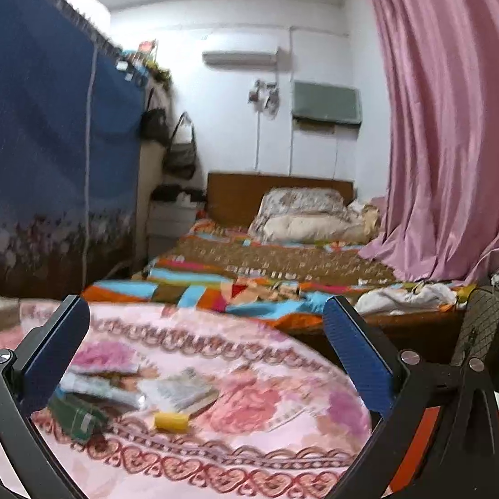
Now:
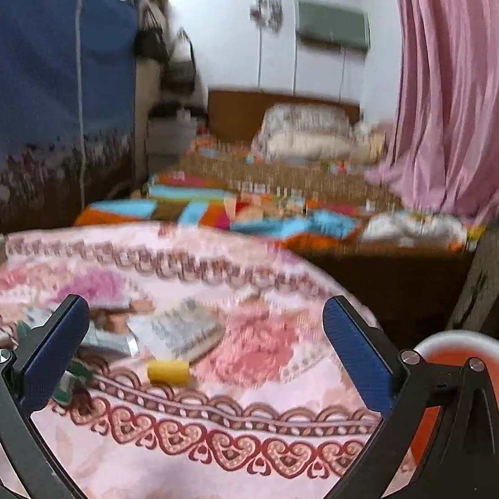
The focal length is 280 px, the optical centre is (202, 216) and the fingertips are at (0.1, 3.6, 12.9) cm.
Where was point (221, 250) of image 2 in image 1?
[216, 329]
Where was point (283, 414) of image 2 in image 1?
[267, 454]
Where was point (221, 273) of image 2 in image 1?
[217, 348]
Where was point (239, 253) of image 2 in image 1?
[233, 332]
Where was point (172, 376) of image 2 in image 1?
[174, 425]
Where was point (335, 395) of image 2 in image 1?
[312, 439]
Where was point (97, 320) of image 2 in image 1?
[111, 380]
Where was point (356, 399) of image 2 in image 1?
[331, 442]
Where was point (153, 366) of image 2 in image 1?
[158, 416]
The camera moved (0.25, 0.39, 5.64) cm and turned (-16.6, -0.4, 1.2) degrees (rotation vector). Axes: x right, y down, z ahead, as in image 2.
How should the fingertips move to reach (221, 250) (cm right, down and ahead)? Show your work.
In image 1: (216, 329)
Lens distortion: small
With the camera's turn undone = (216, 329) rotated by (16.6, 0.4, -1.2) degrees = (218, 242)
Parallax in y = 242 - 250 = -8 px, too small to triangulate
Estimated depth ≈ 32.5 cm
Right of the camera = (x - centre x) · depth / focal length = (221 - 202) · 32.5 / 280 = 2.2 cm
Down from the camera = (y - centre y) · depth / focal length = (250 - 216) · 32.5 / 280 = 3.9 cm
From the fingertips = (right, down, depth) - fingertips = (2.2, 3.9, 32.5) - (0.1, 3.6, 12.9) = (2.1, 0.3, 19.6) cm
Is that point where the fingertips would close? no
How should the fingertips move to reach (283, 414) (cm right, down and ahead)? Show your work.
In image 1: (267, 454)
Lens distortion: too large to triangulate
Estimated depth ≈ 13.9 cm
Right of the camera ≈ 5.2 cm
Down from the camera ≈ 12.6 cm
From the fingertips = (right, down, depth) - fingertips = (5.2, 12.6, 13.9) - (0.1, 3.6, 12.9) = (5.1, 9.0, 1.0) cm
Is that point where the fingertips would close? no
